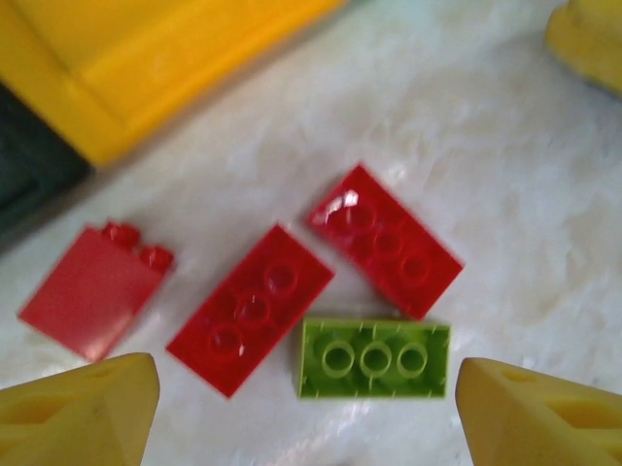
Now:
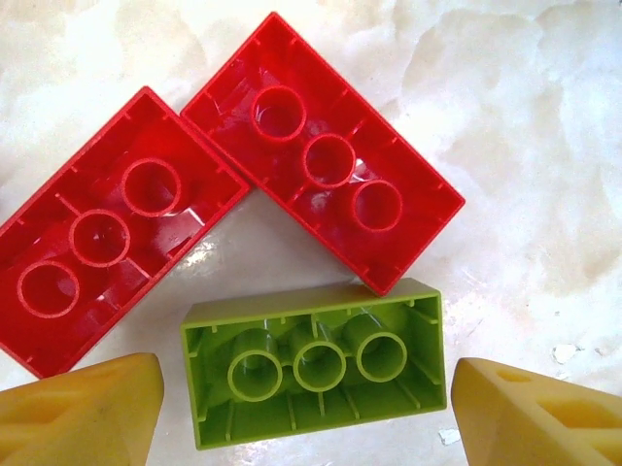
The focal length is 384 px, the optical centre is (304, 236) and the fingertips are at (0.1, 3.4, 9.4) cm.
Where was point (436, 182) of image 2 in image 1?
[447, 256]
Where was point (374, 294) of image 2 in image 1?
[412, 320]
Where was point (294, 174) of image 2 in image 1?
[368, 249]
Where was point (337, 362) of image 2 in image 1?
[385, 359]
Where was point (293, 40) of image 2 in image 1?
[370, 178]
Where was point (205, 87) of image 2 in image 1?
[316, 204]
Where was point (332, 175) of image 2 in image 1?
[390, 251]
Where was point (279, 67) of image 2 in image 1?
[360, 191]
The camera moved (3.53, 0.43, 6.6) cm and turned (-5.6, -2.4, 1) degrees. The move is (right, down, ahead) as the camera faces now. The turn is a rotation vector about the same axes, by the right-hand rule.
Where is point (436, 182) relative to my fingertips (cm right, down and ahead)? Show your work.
In image 1: (447, 256)
Lens distortion: small
Corrected for the turn = (447, 256) rotated by (5.6, 2.4, -1) degrees = (466, 216)
Disparity in y = 216 − 182 = 34 px
Pixels from centre = 216 − 236 = -20 px
Depth = (focal length × move down − pixels from centre × move ahead) / disparity = (384 × 0.43 − (-20) × 6.6) / 34 = (165.12 − (-132)) / 34 = 297.12 / 34 = 8.7 cm
Right of the camera = (x − centre x) × depth / focal length = (436 − 304) × 8.7 / 384 = 3.0 cm
Down from the camera = (y − centre y) × depth / focal length = (182 − 236) × 8.7 / 384 = -1.2 cm
From the fingertips = (right, down, depth) − fingertips = (3.0, -1.2, 8.7) − (0.1, 3.4, 9.4) = (2.9, -4.6, -0.7) cm
Between the fingers? no
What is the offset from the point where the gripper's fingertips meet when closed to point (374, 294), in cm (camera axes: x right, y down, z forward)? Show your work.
In image 1: (412, 320)
Lens distortion: small
Corrected for the turn = (412, 320) rotated by (5.6, 2.4, -1) degrees = (429, 280)
Disparity in x = 429 − 374 = 55 px
Pixels from centre = 429 − 304 = 125 px
Depth = (focal length × move right − pixels from centre × move ahead) / disparity = (384 × 3.53 − 125 × 6.6) / 55 = (1355.52 − 825) / 55 = 530.52 / 55 = 9.6 cm
Right of the camera = (x − centre x) × depth / focal length = (374 − 304) × 9.6 / 384 = 1.8 cm
Down from the camera = (y − centre y) × depth / focal length = (294 − 236) × 9.6 / 384 = 1.4 cm
From the fingertips = (right, down, depth) − fingertips = (1.8, 1.4, 9.6) − (0.1, 3.4, 9.4) = (1.7, -2.0, 0.2) cm
Between the fingers? maybe
